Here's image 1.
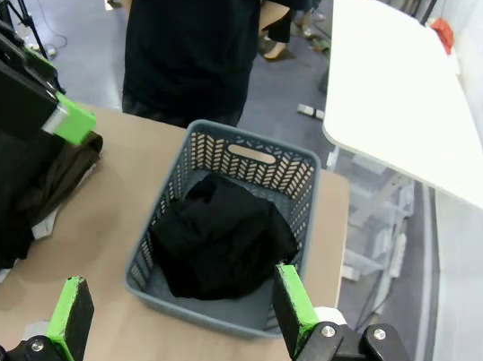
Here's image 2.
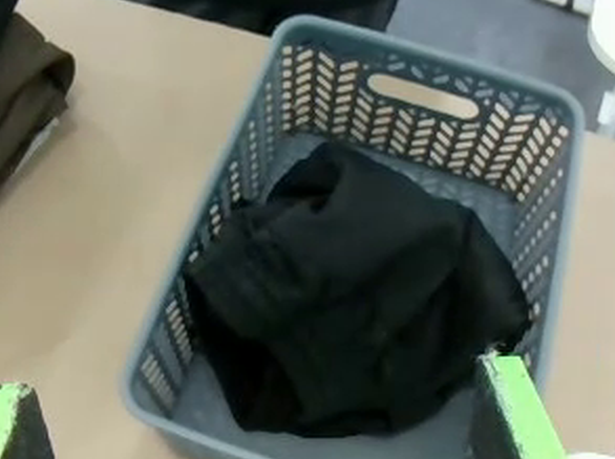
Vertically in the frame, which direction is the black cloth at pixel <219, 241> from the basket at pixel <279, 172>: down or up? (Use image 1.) down
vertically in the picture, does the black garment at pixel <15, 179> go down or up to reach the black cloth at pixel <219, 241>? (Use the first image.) down
